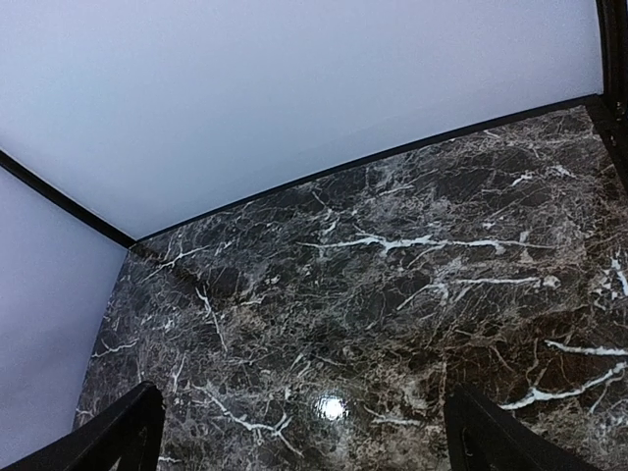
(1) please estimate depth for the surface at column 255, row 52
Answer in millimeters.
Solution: 388
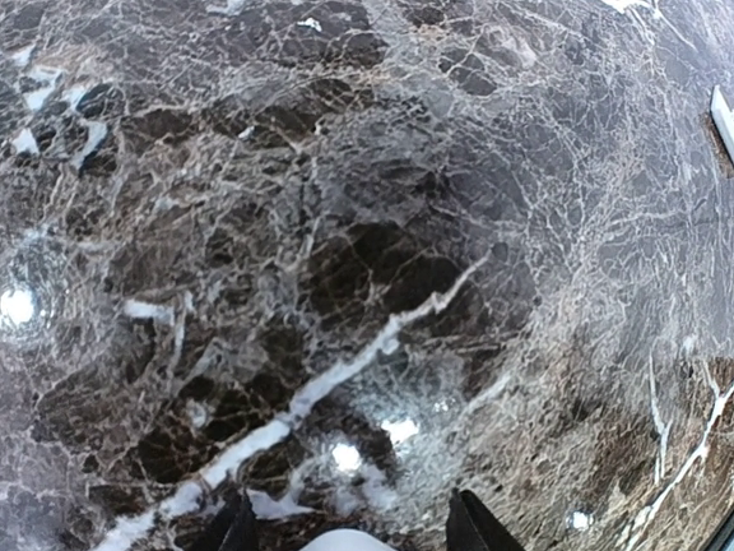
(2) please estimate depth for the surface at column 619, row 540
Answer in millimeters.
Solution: 151
